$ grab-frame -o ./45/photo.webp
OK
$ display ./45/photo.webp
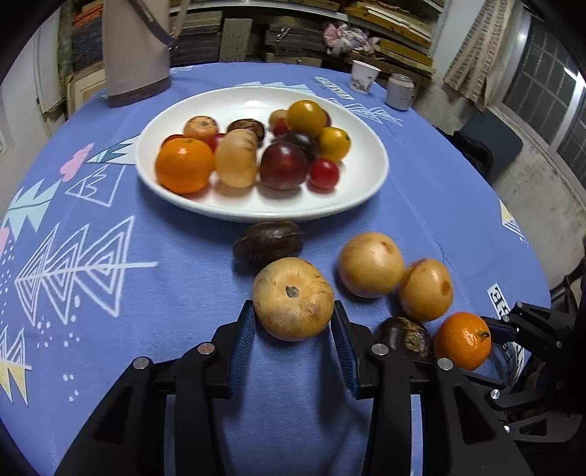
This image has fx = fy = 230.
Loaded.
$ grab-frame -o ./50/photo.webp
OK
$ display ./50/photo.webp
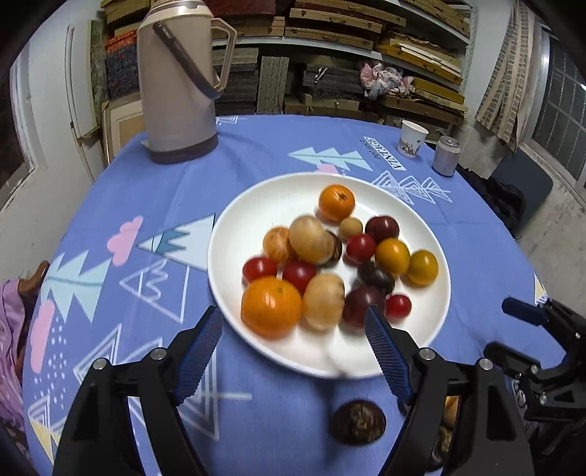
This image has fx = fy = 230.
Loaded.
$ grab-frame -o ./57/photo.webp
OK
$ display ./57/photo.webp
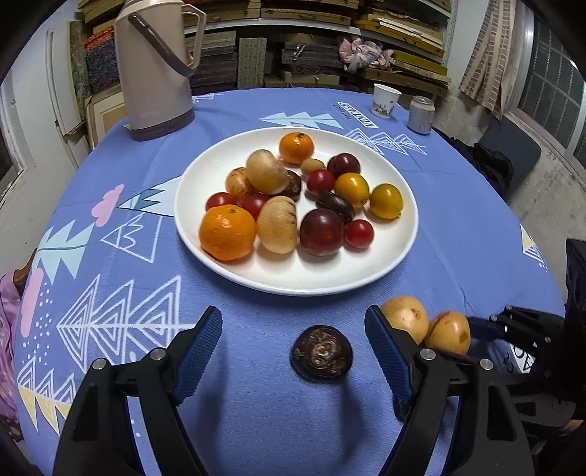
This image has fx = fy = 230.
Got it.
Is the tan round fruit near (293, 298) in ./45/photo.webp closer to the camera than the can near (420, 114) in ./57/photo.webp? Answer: Yes
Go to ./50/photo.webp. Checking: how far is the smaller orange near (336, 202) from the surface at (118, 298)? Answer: 27.6 cm
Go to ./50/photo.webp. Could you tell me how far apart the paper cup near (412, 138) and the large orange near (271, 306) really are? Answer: 52.9 cm
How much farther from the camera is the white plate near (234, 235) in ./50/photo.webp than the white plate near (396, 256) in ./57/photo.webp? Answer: 6.1 cm
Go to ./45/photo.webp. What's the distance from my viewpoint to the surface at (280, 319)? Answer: 10.3 cm
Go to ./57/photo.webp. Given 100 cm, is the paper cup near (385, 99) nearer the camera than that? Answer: Yes
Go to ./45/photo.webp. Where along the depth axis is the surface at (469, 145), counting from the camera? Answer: 78.5 cm
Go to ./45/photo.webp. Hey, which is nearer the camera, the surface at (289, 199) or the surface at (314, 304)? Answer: The surface at (314, 304)
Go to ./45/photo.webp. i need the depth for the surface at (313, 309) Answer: 10.4 cm
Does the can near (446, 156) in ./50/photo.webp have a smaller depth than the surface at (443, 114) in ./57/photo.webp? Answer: Yes
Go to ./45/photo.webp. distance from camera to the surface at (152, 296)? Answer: 12.5 cm
